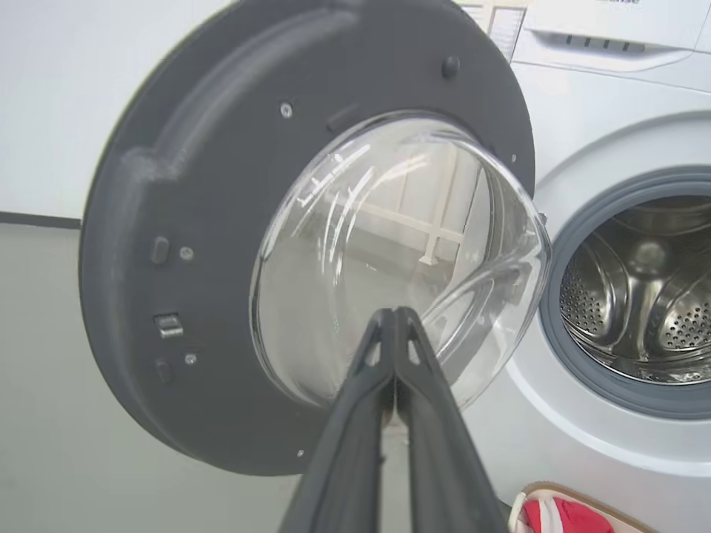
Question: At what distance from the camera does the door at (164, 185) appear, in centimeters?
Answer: 21.3cm

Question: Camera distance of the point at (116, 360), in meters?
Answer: 0.233m

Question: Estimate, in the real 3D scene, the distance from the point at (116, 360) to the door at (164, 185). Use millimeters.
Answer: 113mm

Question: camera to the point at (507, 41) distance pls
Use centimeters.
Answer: 49.7cm

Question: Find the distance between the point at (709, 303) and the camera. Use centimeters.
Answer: 65.3cm

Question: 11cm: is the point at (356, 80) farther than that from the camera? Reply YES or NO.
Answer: YES

